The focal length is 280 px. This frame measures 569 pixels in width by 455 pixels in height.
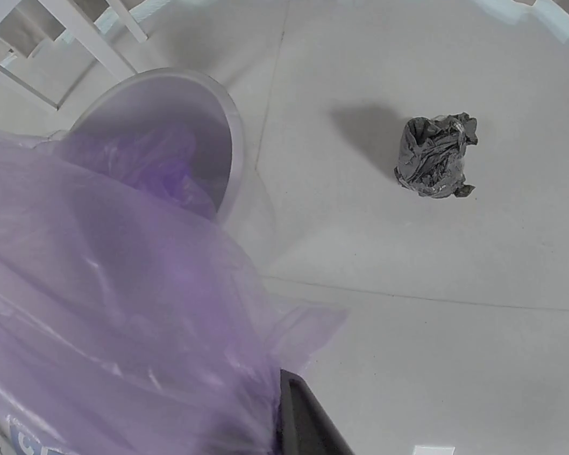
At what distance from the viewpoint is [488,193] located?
0.381 meters

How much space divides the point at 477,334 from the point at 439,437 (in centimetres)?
16.3

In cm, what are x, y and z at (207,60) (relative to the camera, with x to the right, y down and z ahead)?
(-16.5, -36.8, 54.2)

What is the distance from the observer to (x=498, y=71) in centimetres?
42.0

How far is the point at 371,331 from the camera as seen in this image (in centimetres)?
37.3

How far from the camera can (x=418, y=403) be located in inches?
13.26

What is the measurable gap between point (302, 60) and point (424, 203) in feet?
1.159

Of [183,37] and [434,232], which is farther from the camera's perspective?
[183,37]

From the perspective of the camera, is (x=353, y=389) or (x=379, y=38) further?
(x=379, y=38)

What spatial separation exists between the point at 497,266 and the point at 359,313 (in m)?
0.223

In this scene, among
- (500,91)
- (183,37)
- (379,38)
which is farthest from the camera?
(183,37)

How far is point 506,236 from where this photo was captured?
36.2 centimetres

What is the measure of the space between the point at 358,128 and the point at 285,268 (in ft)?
0.848

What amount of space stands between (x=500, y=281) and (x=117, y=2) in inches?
37.42

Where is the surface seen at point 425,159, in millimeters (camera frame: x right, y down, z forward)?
(158, -76, 289)

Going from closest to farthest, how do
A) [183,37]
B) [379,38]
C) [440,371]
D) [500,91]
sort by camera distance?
[440,371], [500,91], [379,38], [183,37]

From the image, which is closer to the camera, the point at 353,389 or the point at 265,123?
the point at 353,389

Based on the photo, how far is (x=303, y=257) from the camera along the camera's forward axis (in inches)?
16.31

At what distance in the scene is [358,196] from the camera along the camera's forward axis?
0.418 m

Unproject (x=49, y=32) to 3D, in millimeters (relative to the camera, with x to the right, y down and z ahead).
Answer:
(-857, -729, 684)

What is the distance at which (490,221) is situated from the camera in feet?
1.219

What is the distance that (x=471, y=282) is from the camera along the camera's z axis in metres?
0.359

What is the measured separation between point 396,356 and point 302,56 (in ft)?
1.814
